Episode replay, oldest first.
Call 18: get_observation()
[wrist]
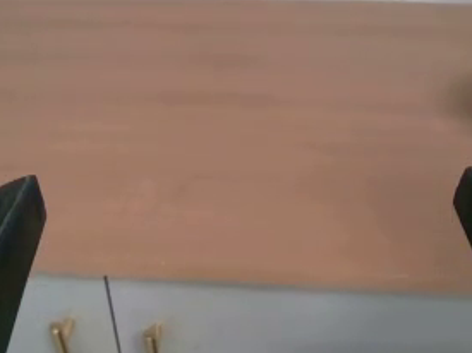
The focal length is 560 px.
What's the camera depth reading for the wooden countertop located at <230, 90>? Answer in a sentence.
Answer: The camera sees the wooden countertop located at <230, 90> at a depth of 64.7 cm.
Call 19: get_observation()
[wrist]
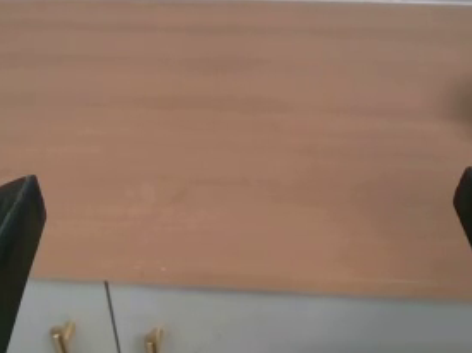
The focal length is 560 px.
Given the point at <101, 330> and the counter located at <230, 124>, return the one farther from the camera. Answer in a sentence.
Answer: Of the point at <101, 330> and the counter located at <230, 124>, the one with the larger depth is the counter located at <230, 124>.
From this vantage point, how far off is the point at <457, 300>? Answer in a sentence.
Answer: Looking through the camera, the point at <457, 300> is about 42.4 cm away.
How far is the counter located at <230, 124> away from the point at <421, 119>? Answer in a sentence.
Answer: The actual distance between the counter located at <230, 124> and the point at <421, 119> is close to 20.3 cm.
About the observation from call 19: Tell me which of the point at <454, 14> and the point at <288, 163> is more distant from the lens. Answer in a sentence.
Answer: As for the point at <454, 14> and the point at <288, 163>, the farther away is the point at <454, 14>.
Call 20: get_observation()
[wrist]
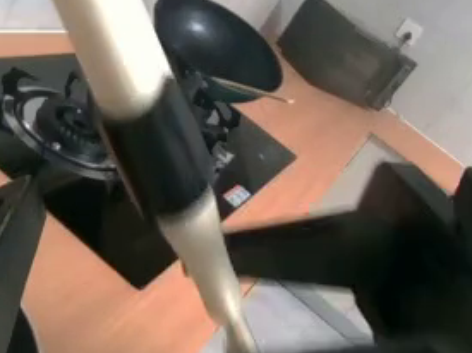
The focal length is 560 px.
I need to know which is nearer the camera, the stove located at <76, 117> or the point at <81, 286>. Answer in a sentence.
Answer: Comparing the stove located at <76, 117> with the point at <81, 286>, the nearer to the camera is the point at <81, 286>.
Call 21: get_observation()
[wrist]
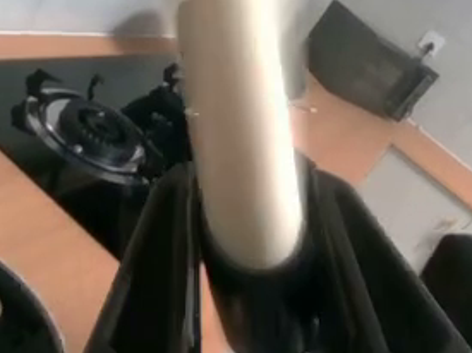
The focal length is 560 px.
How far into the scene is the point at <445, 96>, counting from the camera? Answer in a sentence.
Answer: The distance between the lens and the point at <445, 96> is 175.5 cm.
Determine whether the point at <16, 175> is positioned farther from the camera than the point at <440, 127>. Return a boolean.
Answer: False
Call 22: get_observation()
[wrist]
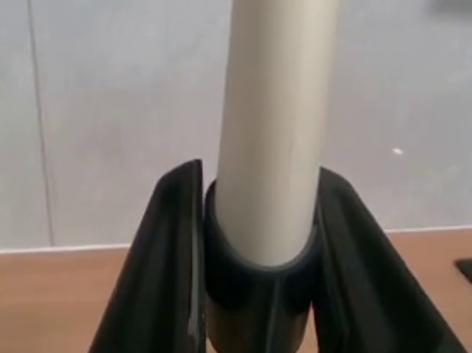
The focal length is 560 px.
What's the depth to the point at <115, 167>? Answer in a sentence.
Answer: The estimated depth of the point at <115, 167> from the camera is 58.5 cm.
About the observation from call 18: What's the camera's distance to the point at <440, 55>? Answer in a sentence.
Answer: The depth of the point at <440, 55> is 74.0 cm.
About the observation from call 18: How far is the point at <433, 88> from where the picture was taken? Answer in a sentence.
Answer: The point at <433, 88> has a depth from the camera of 66.5 cm.
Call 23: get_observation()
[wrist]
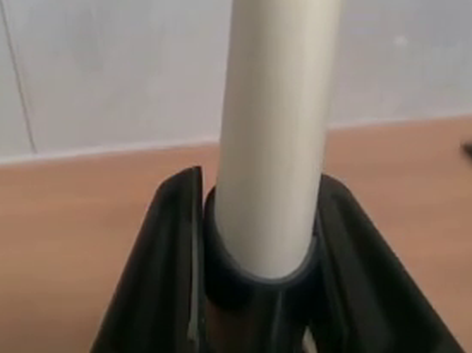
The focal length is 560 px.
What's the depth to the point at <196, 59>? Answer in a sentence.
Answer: In camera coordinates, the point at <196, 59> has a depth of 60.6 cm.
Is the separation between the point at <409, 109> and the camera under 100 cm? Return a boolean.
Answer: True
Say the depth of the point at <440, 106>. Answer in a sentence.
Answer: The depth of the point at <440, 106> is 67.2 cm.
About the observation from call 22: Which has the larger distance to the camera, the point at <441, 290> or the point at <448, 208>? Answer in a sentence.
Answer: Comparing the point at <441, 290> with the point at <448, 208>, the object at greater depth is the point at <448, 208>.
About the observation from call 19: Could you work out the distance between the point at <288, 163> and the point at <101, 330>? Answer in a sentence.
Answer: The direct distance between the point at <288, 163> and the point at <101, 330> works out to 22.8 cm.
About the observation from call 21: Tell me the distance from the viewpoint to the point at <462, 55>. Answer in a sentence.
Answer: Seen from the camera, the point at <462, 55> lies at a depth of 172.1 cm.
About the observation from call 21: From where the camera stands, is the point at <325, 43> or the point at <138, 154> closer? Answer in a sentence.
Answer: Checking the point at <325, 43> against the point at <138, 154>, the one with less depth is the point at <138, 154>.
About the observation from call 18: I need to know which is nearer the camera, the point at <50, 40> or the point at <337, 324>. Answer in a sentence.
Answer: The point at <50, 40> and the point at <337, 324> differ in depth, and the closer of them is the point at <337, 324>.
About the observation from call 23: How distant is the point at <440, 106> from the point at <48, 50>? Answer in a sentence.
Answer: The real-world distance between the point at <48, 50> and the point at <440, 106> is approximately 43.9 cm.
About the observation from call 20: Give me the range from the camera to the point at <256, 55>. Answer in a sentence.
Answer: The depth at the point at <256, 55> is 105.3 cm.
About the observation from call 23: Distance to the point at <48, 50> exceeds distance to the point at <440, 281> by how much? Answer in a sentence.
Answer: The point at <48, 50> is farther from the camera than the point at <440, 281> by 12.8 cm.
